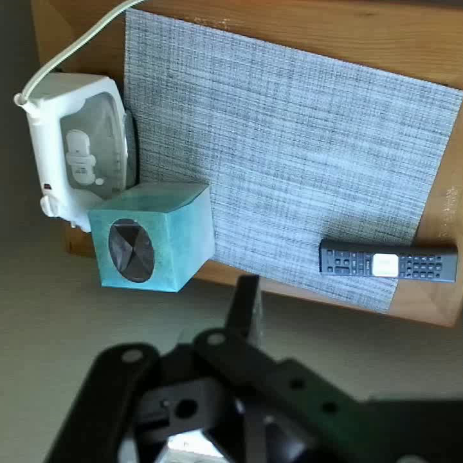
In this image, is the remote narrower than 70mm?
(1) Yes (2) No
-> (1)
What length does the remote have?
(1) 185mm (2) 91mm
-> (1)
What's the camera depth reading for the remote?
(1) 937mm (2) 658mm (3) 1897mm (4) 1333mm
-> (2)
